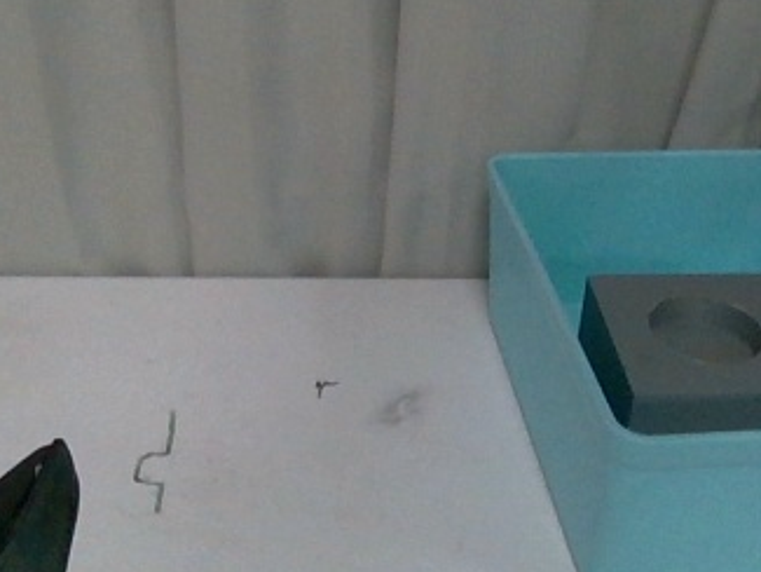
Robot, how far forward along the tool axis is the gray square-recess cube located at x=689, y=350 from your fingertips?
Counting only the direction the gripper points, the gray square-recess cube located at x=689, y=350 is ahead of the jaw tips by 27.1 cm.

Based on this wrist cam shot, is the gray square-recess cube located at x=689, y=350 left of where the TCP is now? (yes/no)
No.

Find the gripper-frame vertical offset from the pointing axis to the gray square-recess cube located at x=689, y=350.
The TCP, moving up or down in the gripper's own frame to center on the gray square-recess cube located at x=689, y=350, needs to go 18.1 cm down.

